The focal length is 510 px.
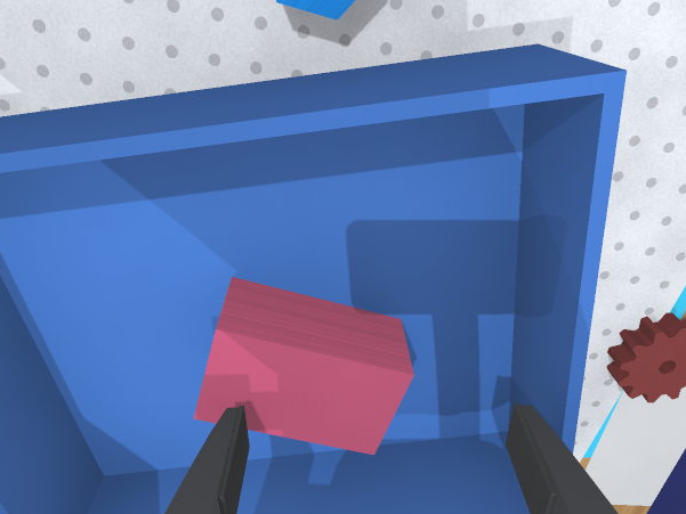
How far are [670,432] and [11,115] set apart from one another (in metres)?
0.27

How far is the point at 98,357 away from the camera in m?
0.18

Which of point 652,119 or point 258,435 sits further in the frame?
point 258,435

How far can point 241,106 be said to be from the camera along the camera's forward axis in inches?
4.54

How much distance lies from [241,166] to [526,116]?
0.271 feet

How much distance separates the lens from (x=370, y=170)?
15.3 centimetres

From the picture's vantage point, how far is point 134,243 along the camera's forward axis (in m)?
0.16

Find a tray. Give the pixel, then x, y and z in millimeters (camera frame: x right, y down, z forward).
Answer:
[305, 219], at (-12, -12, 160)

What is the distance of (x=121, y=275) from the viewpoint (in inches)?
6.58

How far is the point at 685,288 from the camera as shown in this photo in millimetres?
185

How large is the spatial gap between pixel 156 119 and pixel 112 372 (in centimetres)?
11.0

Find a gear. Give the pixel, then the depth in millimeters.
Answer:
[659, 358], 184 millimeters

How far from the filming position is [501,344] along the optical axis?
186mm

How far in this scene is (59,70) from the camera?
0.14 meters

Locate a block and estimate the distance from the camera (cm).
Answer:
[305,367], 15.1 cm

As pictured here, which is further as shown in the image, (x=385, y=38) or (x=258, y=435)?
(x=258, y=435)

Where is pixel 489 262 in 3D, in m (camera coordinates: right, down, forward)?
(0.048, 0.002, 0.170)

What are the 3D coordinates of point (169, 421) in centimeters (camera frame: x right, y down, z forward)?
(-6.7, 6.4, 19.8)

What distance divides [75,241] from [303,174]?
0.245ft

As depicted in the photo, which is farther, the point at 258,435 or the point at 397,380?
the point at 258,435
